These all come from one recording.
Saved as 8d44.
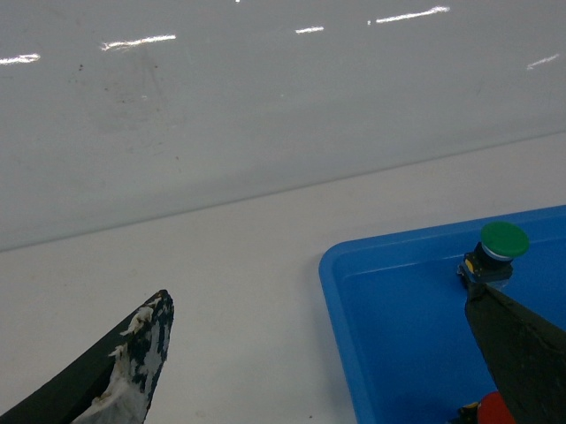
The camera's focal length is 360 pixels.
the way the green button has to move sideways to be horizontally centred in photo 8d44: left.
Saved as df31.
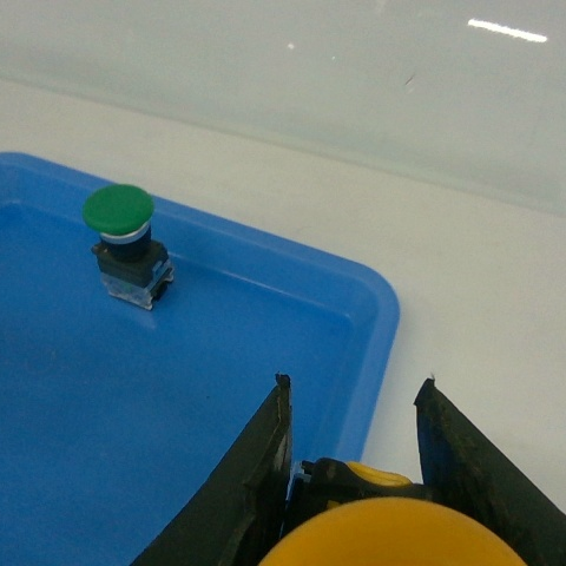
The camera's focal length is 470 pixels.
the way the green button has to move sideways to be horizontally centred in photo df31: right.
